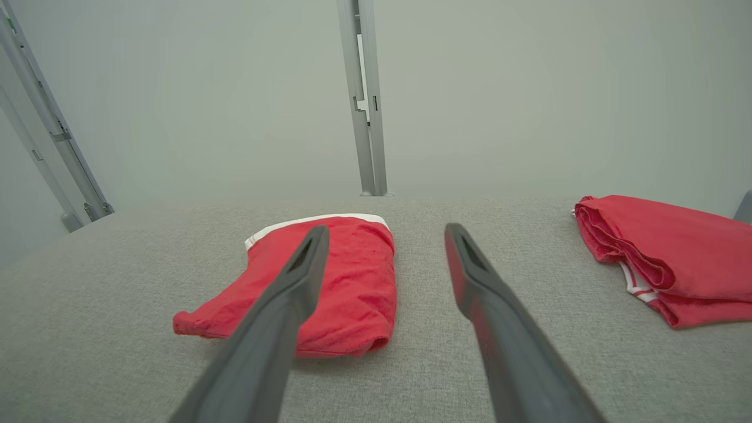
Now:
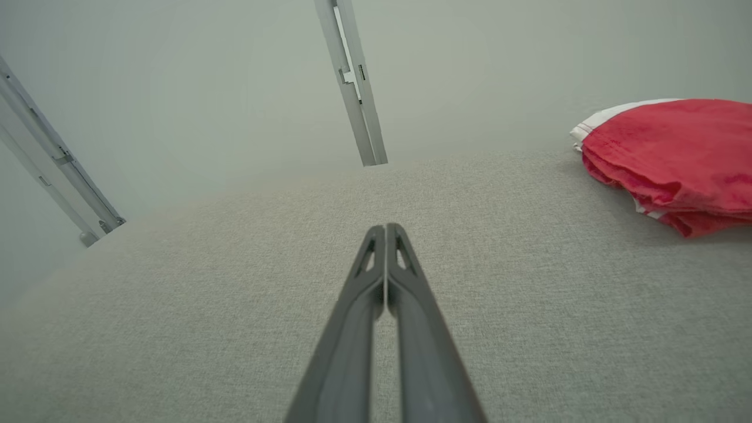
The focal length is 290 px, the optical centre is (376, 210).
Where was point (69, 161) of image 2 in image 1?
[67, 139]
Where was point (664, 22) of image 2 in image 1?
[666, 101]
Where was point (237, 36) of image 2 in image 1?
[259, 48]
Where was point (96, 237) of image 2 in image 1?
[79, 221]
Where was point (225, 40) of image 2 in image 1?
[246, 50]
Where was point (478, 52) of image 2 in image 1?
[488, 102]
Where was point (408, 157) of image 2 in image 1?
[407, 190]
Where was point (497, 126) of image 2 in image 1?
[497, 174]
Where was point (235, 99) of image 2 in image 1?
[246, 107]
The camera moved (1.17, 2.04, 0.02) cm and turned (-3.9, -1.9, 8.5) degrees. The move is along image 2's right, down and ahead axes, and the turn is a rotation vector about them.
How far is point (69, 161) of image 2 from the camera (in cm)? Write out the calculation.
Match in image 1: (67, 139)
Lens distortion: too large to triangulate
Depth ~ 97.3 cm
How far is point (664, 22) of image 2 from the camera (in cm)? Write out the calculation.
Match in image 1: (666, 101)
Lens distortion: too large to triangulate
Depth ~ 57.2 cm
